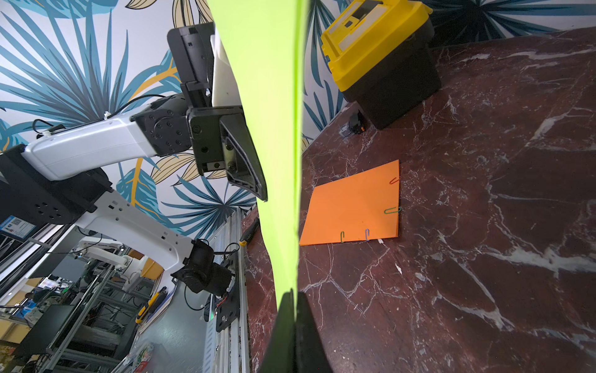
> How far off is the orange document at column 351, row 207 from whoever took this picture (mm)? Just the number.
412
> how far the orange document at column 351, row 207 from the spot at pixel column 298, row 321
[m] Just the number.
0.356
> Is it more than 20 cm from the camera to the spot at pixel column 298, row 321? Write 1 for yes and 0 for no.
0
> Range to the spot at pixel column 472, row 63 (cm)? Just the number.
40.4
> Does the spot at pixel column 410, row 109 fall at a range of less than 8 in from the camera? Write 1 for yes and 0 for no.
0
